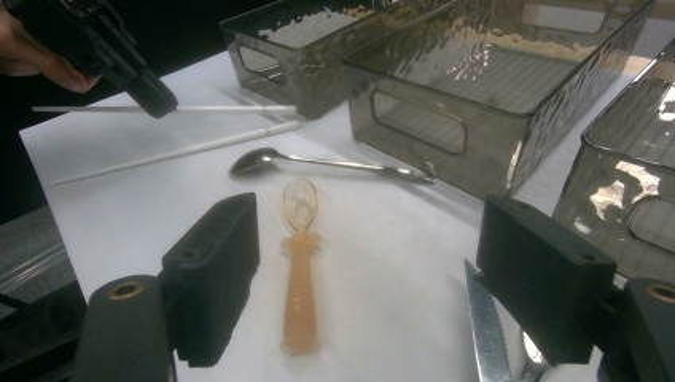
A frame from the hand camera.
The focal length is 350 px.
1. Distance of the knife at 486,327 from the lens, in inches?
Close to 6.8 in.
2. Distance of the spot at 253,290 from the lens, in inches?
Close to 8.8 in.
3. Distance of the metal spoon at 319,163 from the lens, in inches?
Close to 12.0 in.
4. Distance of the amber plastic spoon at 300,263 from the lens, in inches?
Close to 8.8 in.
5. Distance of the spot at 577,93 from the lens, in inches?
Close to 9.8 in.
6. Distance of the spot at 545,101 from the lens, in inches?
Close to 8.1 in.
